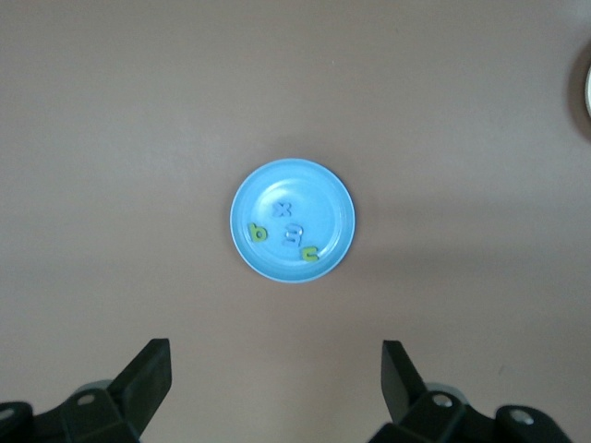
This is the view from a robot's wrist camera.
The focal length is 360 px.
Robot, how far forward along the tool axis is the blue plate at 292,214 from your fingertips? About 17.1 in.
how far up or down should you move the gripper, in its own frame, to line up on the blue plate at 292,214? Up: 1.7 in.
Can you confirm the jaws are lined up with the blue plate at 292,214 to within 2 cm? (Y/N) N
